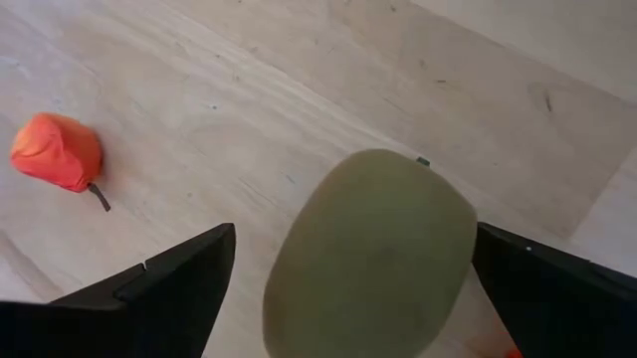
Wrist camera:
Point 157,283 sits 66 millimetres from the camera.
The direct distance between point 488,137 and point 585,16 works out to 52 millimetres.
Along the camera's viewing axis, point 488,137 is 115 millimetres out.
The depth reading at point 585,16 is 110 millimetres.
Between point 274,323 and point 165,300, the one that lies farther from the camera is point 274,323.
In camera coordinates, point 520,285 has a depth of 82 millimetres.
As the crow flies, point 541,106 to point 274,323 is 114 millimetres.
